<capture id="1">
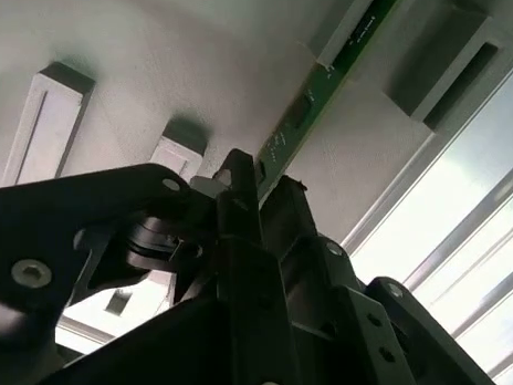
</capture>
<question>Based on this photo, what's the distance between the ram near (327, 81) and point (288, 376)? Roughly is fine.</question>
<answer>10 cm</answer>
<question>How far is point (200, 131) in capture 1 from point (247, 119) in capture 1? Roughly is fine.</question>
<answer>2 cm</answer>
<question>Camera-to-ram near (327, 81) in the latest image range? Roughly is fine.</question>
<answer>15 cm</answer>
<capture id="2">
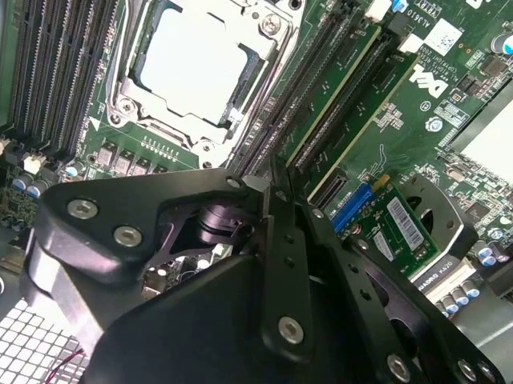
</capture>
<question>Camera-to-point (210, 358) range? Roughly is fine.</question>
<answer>6 cm</answer>
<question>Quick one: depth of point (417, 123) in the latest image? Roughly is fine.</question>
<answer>17 cm</answer>
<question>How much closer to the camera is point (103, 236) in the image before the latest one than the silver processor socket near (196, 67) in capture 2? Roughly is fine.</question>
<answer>6 cm</answer>
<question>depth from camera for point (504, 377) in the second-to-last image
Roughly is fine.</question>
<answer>25 cm</answer>
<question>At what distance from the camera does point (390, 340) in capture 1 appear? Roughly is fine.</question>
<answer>9 cm</answer>
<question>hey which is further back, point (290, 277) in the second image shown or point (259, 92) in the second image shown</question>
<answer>point (259, 92) in the second image shown</answer>
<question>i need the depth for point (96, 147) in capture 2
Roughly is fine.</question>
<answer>18 cm</answer>
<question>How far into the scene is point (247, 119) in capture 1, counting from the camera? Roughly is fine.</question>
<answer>17 cm</answer>
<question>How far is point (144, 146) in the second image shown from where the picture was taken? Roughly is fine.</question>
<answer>18 cm</answer>
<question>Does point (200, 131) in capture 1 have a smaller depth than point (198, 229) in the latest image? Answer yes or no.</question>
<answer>no</answer>
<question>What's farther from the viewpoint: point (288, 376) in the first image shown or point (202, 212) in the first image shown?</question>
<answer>point (202, 212) in the first image shown</answer>
